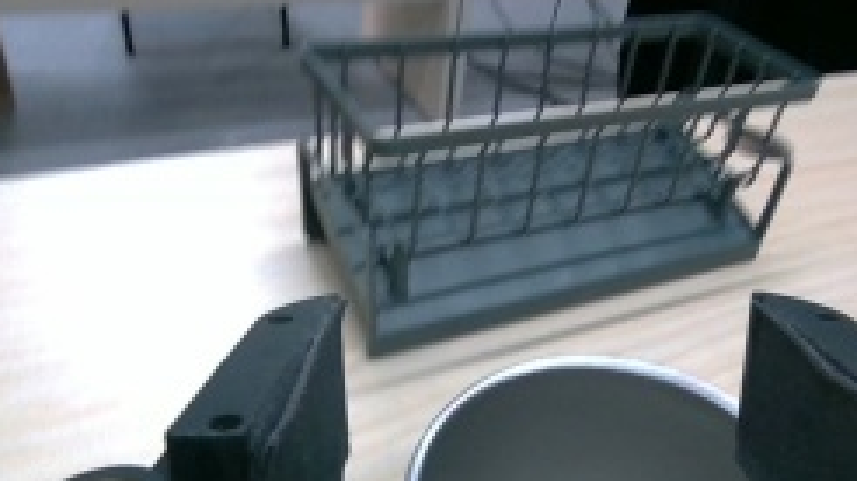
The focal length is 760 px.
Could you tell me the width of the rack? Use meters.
0.134 metres
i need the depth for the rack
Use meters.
0.317 metres
